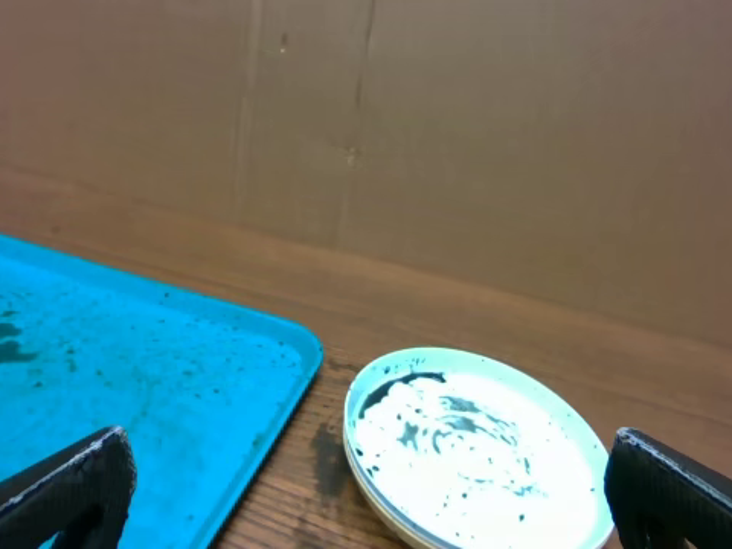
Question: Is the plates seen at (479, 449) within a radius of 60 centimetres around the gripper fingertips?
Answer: yes

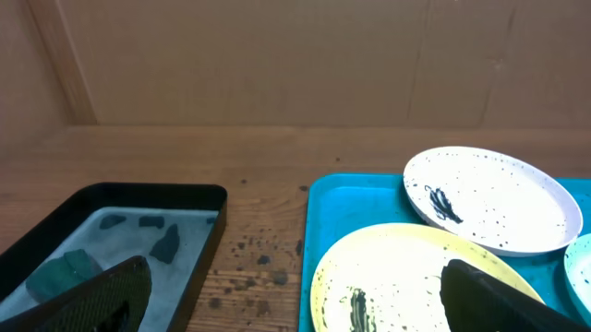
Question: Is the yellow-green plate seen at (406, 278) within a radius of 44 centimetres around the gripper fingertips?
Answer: yes

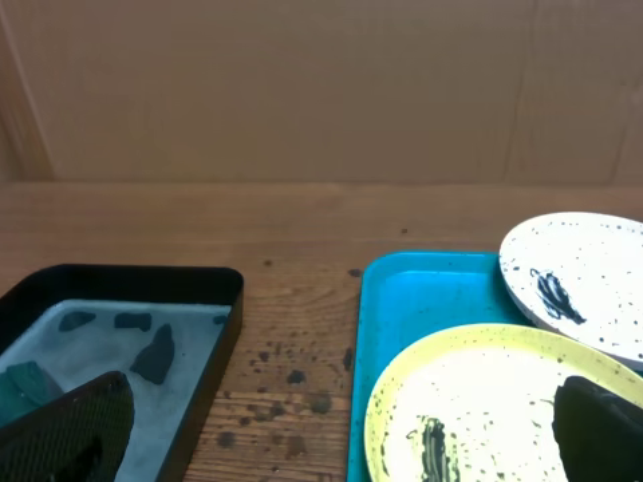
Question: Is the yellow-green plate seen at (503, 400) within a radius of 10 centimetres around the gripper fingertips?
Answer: no

